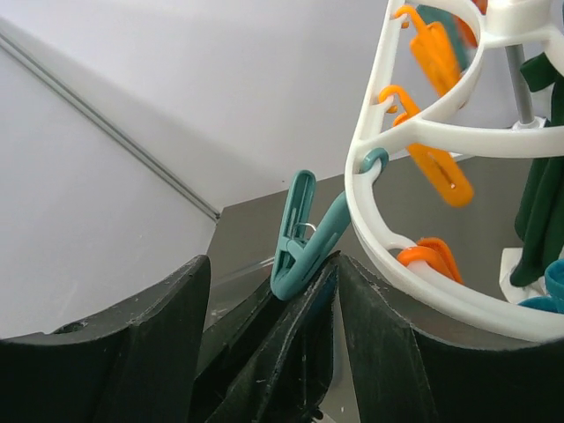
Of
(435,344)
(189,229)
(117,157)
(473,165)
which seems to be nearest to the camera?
(435,344)

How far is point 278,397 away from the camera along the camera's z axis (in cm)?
15.5

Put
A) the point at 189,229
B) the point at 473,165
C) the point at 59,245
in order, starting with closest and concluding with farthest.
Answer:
1. the point at 473,165
2. the point at 59,245
3. the point at 189,229

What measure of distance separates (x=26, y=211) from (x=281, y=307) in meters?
0.871

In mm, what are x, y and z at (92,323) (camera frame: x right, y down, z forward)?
(-43, 25, 78)

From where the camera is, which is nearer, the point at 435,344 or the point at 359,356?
the point at 435,344

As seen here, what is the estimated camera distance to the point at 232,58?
29.33 inches

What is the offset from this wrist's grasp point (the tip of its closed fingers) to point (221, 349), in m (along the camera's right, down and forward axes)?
(-0.025, 0.044, 0.014)

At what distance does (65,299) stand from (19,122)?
44.1 centimetres

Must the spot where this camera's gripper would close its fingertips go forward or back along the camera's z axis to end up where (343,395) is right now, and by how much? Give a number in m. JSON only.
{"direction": "forward", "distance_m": 0.470}

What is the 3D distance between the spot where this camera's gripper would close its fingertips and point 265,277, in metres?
0.718

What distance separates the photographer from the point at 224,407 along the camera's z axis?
5.94 inches

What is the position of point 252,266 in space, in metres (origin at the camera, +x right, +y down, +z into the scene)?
(-0.073, 0.129, 0.859)

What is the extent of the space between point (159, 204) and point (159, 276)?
227 mm

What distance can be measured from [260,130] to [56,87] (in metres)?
0.533

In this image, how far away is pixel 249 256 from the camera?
1.006 meters

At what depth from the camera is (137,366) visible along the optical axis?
0.236 ft

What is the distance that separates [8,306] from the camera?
29.72 inches

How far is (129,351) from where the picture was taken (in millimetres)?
68

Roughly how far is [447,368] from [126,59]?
0.925 metres

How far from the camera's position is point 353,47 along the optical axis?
26.43 inches

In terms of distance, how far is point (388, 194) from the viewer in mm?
834

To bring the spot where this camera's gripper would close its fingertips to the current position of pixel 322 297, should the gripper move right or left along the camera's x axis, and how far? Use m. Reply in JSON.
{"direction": "right", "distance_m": 0.024}

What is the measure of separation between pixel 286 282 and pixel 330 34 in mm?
633

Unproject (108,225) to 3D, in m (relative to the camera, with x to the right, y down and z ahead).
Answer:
(-0.481, 0.030, 0.955)

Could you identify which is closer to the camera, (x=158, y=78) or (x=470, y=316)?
(x=470, y=316)

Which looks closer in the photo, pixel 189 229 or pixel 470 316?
pixel 470 316
